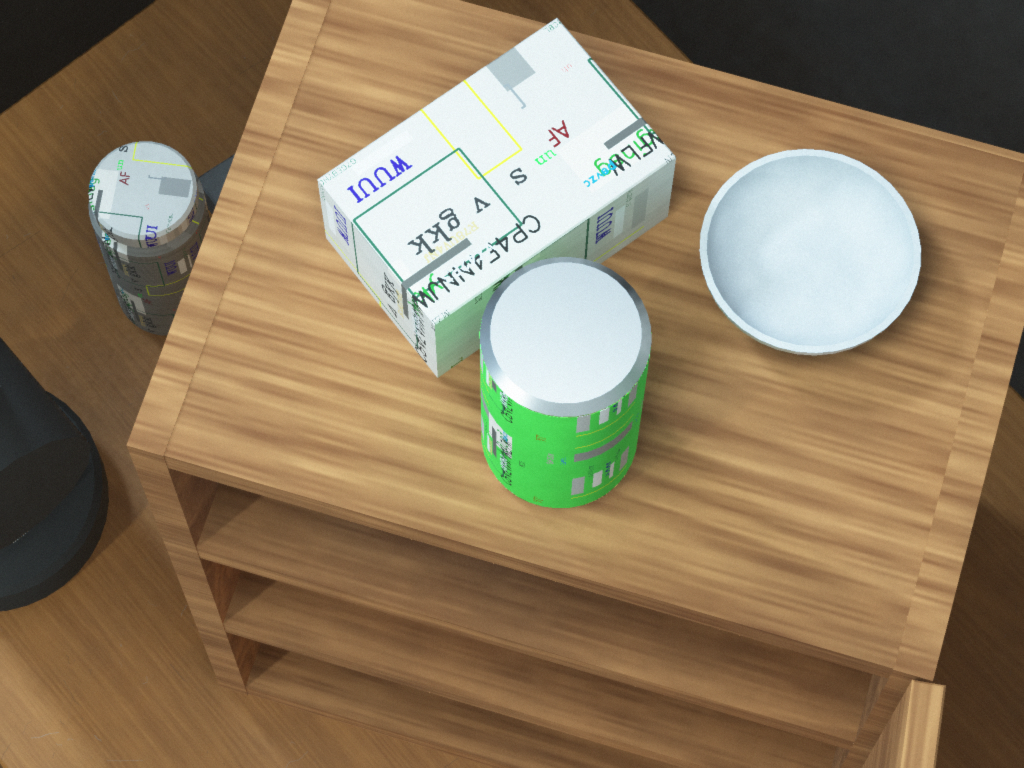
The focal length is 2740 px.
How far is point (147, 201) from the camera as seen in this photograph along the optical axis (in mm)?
1495

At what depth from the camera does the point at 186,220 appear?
1.50 meters

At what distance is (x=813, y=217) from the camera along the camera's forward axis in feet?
3.91

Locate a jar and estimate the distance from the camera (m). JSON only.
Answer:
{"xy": [148, 228], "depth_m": 1.489}

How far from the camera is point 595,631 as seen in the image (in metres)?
1.27

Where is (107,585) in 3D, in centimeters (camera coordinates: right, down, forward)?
(-23.2, 11.6, 156.9)

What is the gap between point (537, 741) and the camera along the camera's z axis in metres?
1.52

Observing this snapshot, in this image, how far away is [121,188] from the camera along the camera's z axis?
149.8 centimetres

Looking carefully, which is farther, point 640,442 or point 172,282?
point 172,282

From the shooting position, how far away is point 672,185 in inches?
47.32

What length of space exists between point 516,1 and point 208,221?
28.1 centimetres

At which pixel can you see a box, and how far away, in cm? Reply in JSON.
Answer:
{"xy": [495, 190], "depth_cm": 113.2}

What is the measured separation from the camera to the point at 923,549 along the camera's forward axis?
1144 mm

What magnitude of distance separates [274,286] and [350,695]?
408 mm

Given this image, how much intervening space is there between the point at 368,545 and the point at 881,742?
25.6 cm

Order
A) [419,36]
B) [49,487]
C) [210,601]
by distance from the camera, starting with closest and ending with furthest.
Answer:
1. [419,36]
2. [210,601]
3. [49,487]

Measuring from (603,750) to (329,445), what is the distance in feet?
1.39

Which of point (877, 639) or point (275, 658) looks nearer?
point (877, 639)

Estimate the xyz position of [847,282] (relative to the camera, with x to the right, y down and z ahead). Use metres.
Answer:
(0.145, -0.044, 1.182)
